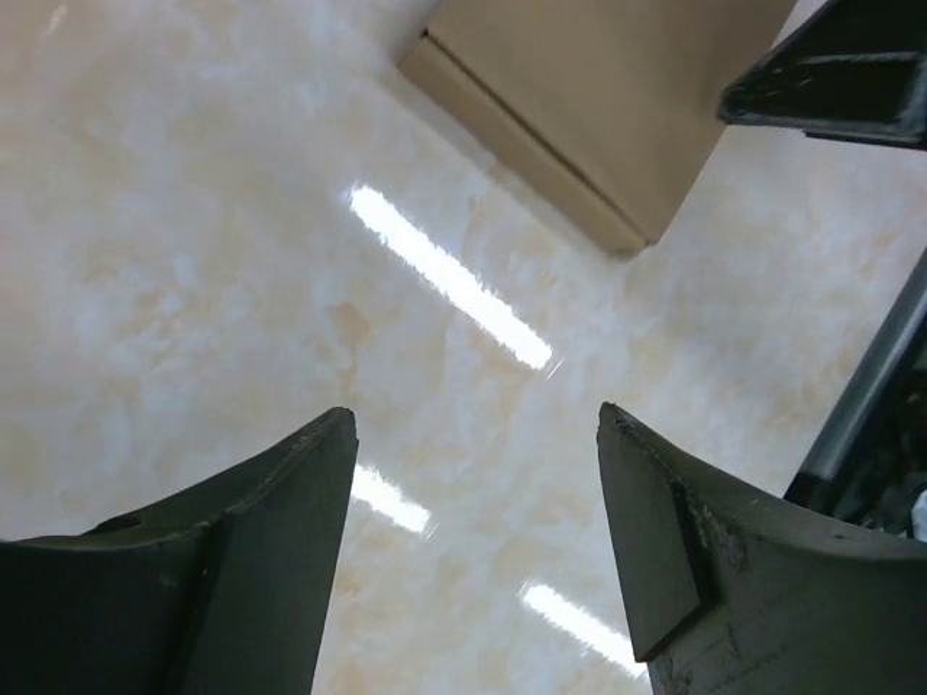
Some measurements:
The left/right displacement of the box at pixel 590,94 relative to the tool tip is 47 mm to the right.
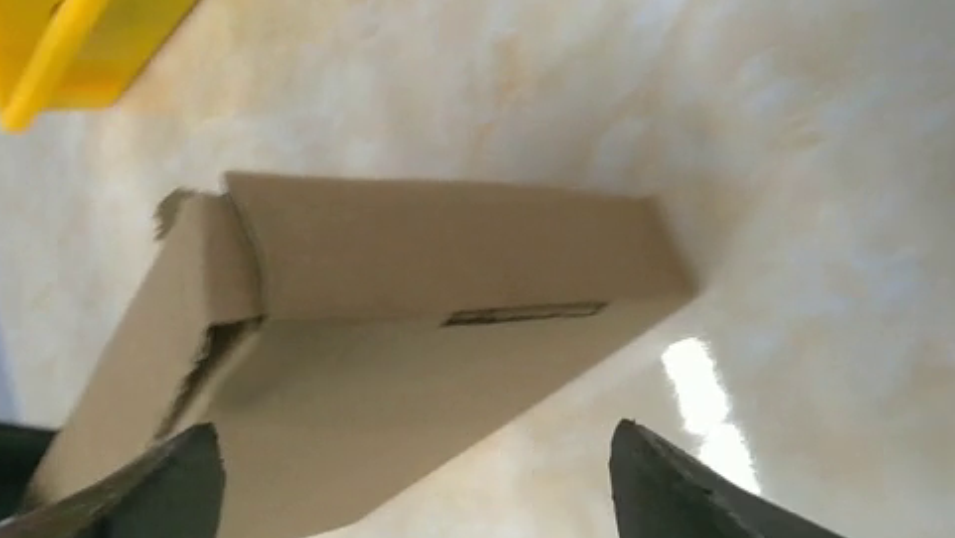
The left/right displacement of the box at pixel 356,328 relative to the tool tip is 12 mm to the left.
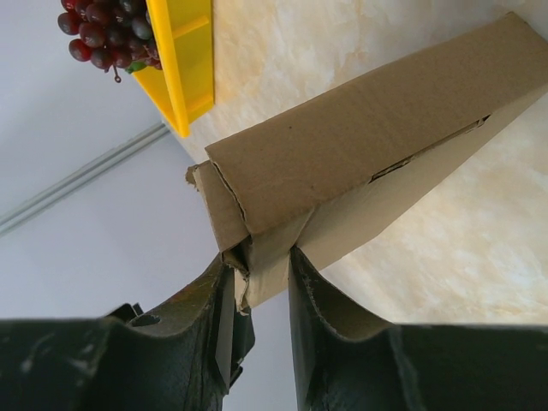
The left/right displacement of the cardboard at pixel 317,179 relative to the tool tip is 16 mm to the right.
